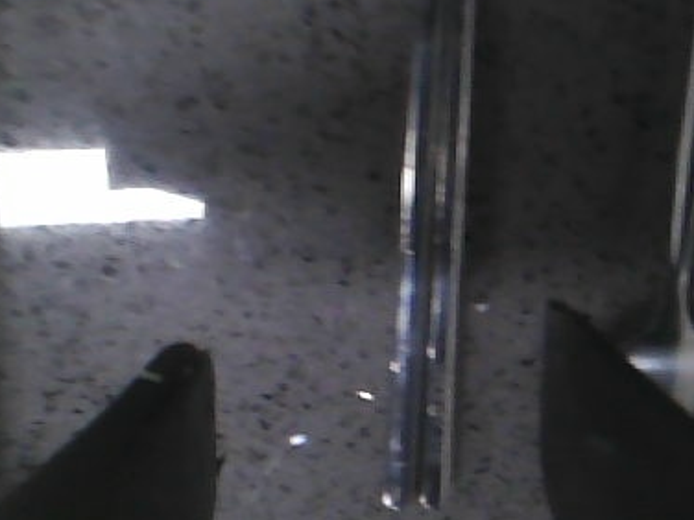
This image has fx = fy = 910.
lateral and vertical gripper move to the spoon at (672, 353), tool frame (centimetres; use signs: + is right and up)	[6.0, -3.4]
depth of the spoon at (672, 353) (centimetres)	19.0
